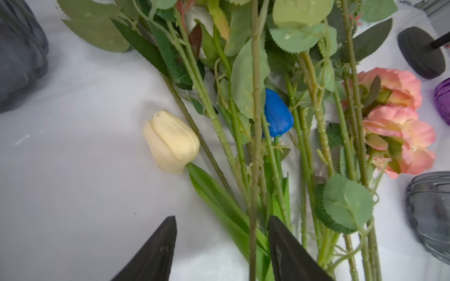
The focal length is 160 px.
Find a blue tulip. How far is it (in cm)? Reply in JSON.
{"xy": [277, 117], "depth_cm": 13.2}
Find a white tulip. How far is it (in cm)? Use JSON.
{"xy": [170, 142], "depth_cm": 10.0}
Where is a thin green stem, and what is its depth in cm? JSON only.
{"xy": [253, 214], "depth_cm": 9.4}
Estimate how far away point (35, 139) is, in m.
0.108
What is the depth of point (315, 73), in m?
0.120
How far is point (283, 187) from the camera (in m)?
0.141
